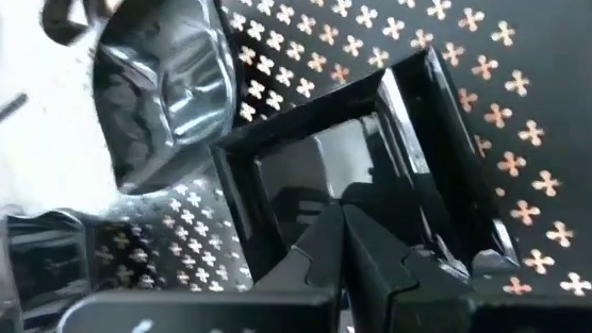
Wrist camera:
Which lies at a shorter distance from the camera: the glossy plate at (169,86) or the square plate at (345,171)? the square plate
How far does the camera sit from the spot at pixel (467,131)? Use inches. 4.4 in
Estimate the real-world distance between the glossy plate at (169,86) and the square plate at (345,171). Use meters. 0.098 m
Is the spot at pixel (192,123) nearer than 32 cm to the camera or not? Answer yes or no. yes
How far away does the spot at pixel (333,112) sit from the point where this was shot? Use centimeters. 12.9 cm
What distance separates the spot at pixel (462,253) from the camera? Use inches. 4.5 in
